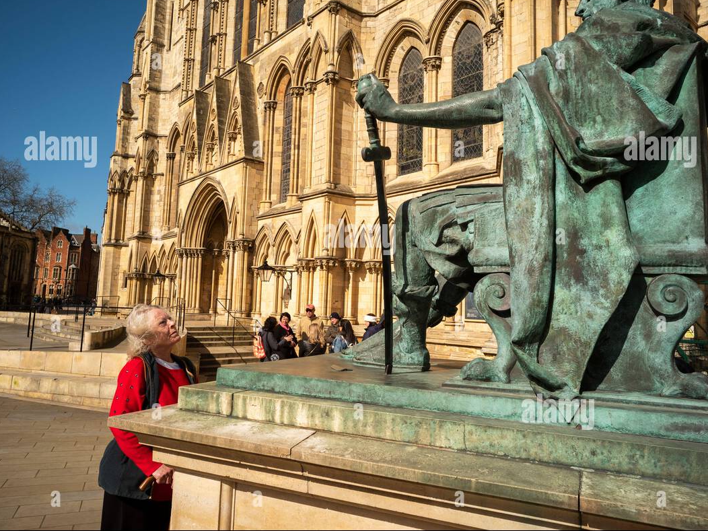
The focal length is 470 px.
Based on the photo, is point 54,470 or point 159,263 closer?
point 54,470

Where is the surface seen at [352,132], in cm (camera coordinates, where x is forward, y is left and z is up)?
(1613, 3, 455)

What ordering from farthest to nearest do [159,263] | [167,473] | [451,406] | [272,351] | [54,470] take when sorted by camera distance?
[159,263] > [272,351] > [54,470] > [167,473] > [451,406]

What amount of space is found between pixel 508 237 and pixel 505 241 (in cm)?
13

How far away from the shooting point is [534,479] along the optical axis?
4.54 ft

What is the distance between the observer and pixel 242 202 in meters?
19.1

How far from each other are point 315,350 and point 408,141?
8.65 meters

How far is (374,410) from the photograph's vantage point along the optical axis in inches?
71.1

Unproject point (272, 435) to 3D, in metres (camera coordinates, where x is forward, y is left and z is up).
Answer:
(1.84, 0.32, -0.67)

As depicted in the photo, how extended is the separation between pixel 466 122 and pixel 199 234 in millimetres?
21357

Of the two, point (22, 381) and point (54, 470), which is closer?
point (54, 470)

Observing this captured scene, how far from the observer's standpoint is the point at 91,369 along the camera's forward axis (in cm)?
875

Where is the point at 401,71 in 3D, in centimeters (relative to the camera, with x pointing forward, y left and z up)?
(1564, -157, 645)

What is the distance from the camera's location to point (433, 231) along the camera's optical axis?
2.26m

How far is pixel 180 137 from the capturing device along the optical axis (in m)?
26.9

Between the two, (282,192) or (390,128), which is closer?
(390,128)

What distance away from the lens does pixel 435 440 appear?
1680 millimetres

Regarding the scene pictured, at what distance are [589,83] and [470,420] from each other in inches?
53.3

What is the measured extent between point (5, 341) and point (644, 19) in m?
17.6

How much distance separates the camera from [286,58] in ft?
61.8

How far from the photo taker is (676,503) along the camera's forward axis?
1.22m

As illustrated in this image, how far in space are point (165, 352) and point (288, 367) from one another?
2.40 feet

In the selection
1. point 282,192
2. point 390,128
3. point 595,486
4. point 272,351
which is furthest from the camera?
point 282,192
